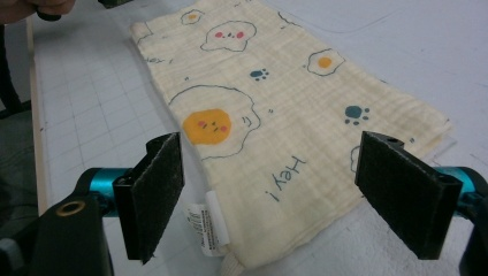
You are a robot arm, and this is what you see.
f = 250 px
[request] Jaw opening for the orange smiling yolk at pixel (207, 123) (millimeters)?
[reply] Around 34 millimeters
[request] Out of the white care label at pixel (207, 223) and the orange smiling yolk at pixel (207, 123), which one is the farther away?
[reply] The orange smiling yolk
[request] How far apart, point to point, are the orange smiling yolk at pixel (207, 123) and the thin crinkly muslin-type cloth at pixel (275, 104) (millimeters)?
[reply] Around 53 millimeters
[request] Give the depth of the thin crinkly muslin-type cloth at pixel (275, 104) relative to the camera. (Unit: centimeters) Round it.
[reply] Around 19 centimeters
